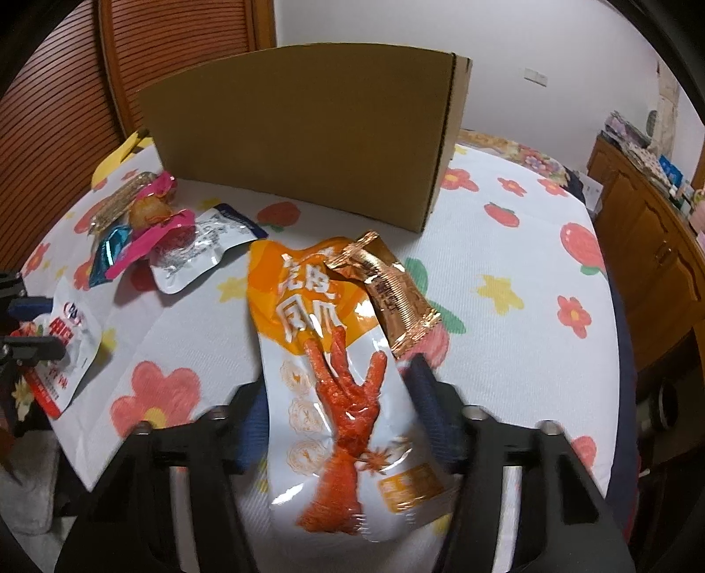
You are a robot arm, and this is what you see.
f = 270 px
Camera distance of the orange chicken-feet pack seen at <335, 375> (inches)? 4.2 in
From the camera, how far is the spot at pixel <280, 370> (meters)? 0.107 m
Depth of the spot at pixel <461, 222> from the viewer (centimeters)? 19.3 cm
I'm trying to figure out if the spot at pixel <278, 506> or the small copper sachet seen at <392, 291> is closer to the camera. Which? The spot at pixel <278, 506>
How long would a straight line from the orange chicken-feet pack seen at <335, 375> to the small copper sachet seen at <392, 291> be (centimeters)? 5.2 cm
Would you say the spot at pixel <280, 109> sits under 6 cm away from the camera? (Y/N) N
